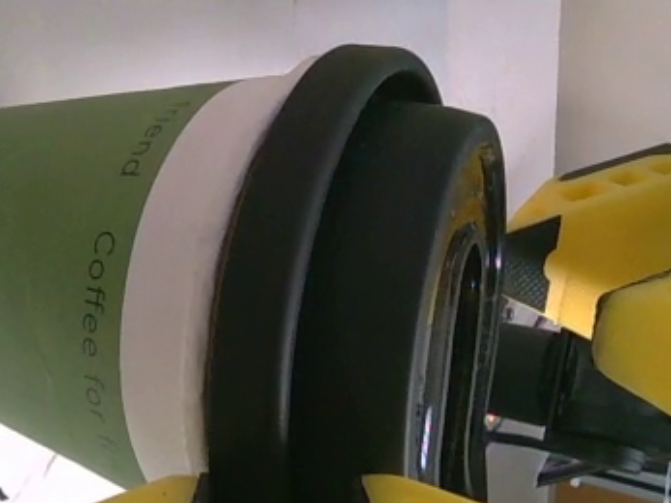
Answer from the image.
<question>Taking pixel column 347, row 72 as the closer one, how much farther is pixel column 472, row 304?</question>
<answer>About 4.0 cm</answer>
<question>Taking pixel column 198, row 484 as the closer one, how much farther is pixel column 567, row 155?</question>
<answer>About 68.6 cm</answer>
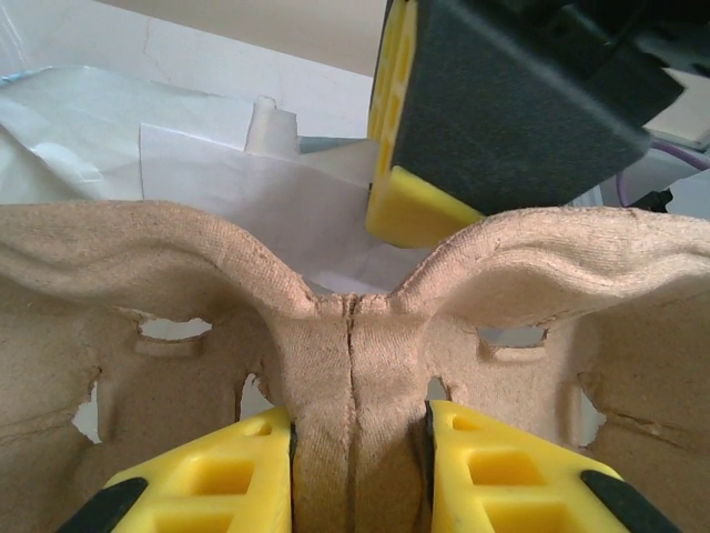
<question>Taking pixel column 99, row 299 as the closer one, how much farther is pixel column 274, row 26?</question>
<answer>About 47.7 cm</answer>
